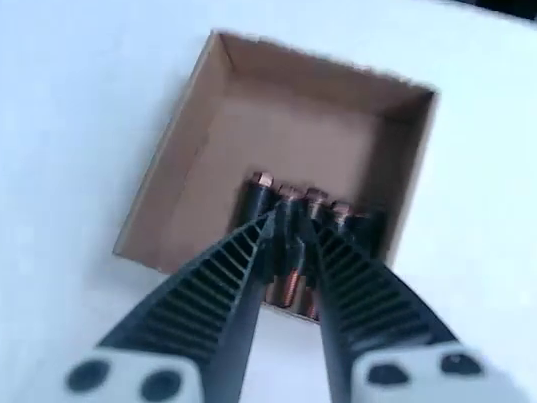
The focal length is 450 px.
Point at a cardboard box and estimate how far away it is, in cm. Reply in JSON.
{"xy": [342, 128], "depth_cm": 32.0}
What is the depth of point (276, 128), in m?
0.321
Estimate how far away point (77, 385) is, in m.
0.071
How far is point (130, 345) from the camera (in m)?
0.083
